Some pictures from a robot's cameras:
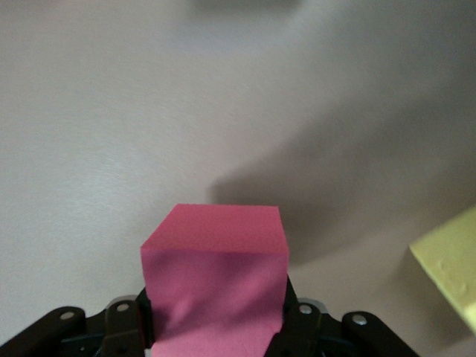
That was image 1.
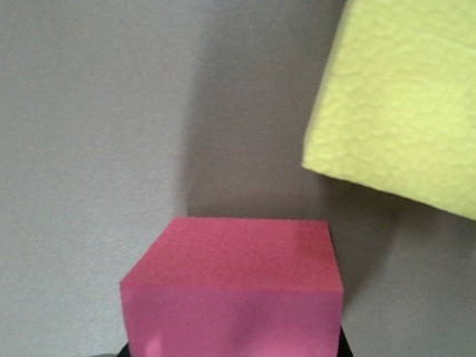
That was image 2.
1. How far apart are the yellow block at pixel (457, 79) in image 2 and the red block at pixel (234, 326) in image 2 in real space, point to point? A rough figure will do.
~8 centimetres
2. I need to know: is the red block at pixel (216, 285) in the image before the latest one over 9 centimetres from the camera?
yes
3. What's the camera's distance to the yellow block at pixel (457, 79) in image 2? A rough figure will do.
Depth: 10 centimetres.
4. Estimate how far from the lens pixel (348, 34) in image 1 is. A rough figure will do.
Pixel (348, 34) in image 1 sits about 15 centimetres away.
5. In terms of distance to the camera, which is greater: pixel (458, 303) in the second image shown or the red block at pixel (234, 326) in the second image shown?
Pixel (458, 303) in the second image shown.
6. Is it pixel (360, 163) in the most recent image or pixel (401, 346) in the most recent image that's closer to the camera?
Pixel (360, 163) in the most recent image is nearer.
